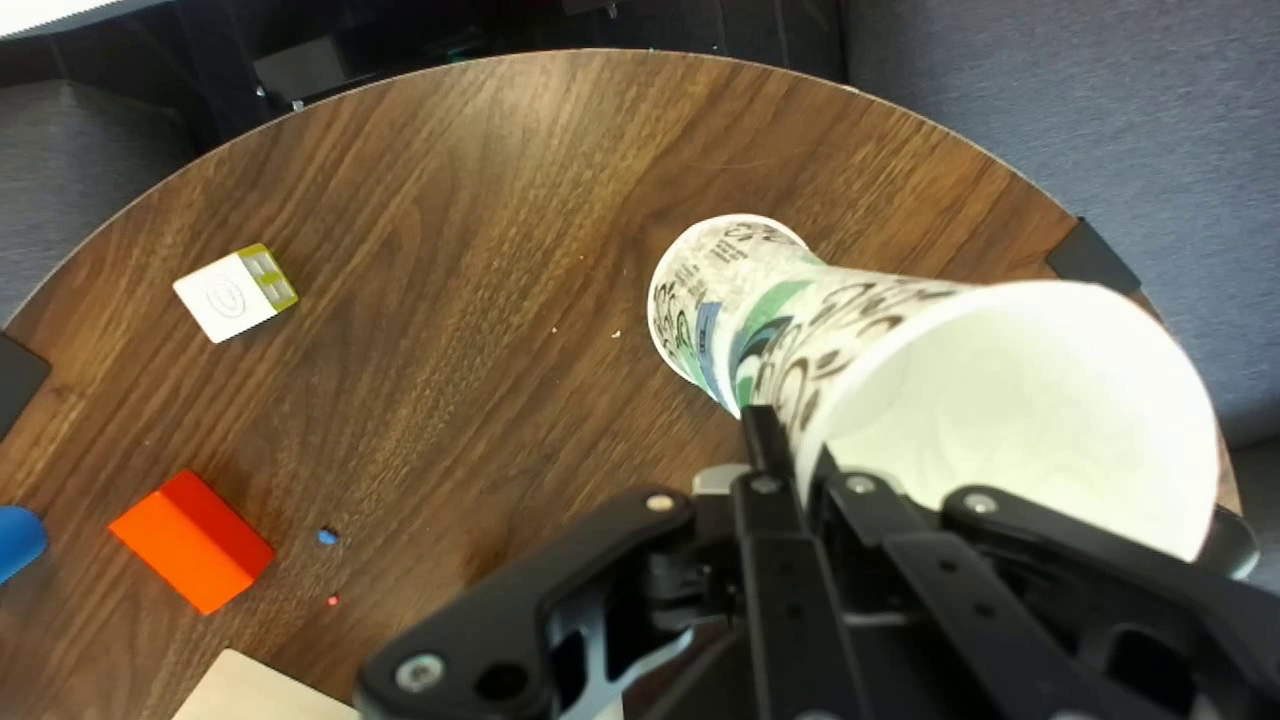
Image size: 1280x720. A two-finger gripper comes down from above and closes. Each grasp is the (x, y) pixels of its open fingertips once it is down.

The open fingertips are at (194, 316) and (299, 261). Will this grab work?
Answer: Yes

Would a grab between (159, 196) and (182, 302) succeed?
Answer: No

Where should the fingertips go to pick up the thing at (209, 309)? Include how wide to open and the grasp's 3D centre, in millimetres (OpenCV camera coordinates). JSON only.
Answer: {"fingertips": [[141, 258], [349, 318]], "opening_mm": 89, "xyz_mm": [-176, -34, 326]}

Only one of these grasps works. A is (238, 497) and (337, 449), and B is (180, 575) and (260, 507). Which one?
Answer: B

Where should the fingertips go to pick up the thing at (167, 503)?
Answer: [[144, 469], [243, 595]]

